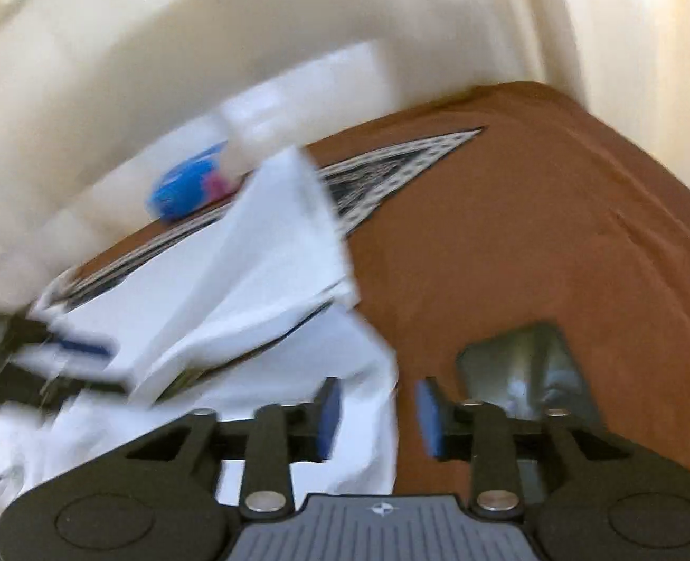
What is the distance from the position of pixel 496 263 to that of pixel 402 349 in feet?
0.32

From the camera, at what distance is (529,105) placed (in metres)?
0.43

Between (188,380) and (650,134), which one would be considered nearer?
(188,380)

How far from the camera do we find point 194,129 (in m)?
0.53

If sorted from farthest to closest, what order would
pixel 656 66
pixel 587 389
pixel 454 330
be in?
pixel 656 66
pixel 454 330
pixel 587 389

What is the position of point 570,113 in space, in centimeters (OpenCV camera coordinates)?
(26.9, -20.7, 39.2)

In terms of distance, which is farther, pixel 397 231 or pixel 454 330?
pixel 397 231

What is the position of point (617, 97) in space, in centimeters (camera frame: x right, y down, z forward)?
(34.0, -23.9, 37.5)

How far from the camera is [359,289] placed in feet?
1.06

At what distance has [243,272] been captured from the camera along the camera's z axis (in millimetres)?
388

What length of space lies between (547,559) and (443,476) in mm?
178

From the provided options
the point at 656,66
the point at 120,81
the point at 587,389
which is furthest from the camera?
the point at 120,81

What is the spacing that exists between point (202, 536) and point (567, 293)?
0.878 ft

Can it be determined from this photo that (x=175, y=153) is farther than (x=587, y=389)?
Yes

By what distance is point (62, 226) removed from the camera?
596mm

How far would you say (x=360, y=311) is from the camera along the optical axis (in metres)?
0.31

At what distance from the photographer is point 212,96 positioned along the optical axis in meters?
0.49

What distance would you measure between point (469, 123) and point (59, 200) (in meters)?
0.67

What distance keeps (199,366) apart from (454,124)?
386 millimetres

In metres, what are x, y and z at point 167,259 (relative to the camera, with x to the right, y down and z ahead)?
(-0.227, -0.028, 0.470)

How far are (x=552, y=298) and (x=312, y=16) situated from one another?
0.44 meters

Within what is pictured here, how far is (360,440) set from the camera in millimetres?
232

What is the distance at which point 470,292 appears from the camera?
278 millimetres
